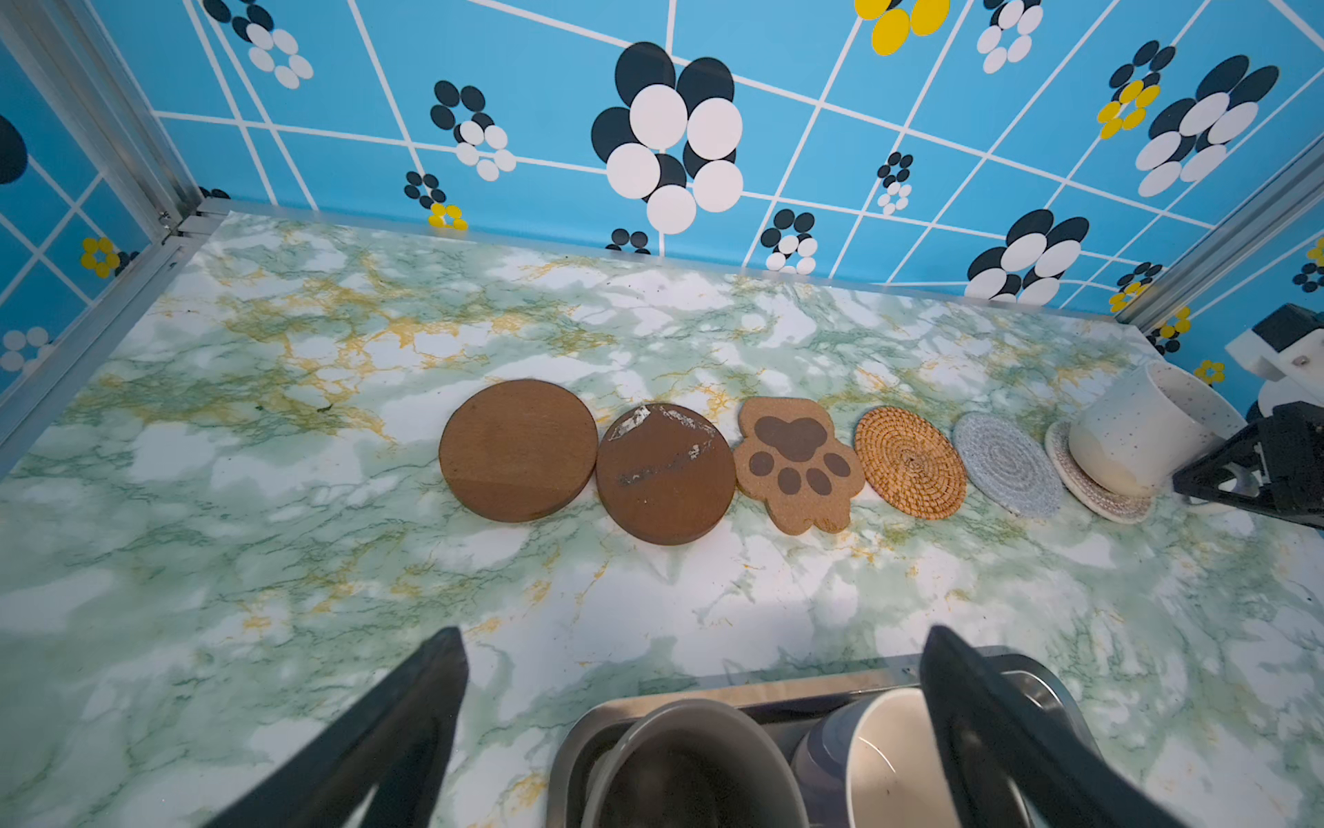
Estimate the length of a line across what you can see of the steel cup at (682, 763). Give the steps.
True size ≈ 6.9 cm
Edge pixels: (600, 763), (787, 763)
Size in the image = 787 - 600 = 187 px
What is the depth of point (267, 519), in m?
0.288
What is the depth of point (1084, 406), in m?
0.534
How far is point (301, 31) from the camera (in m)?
0.374
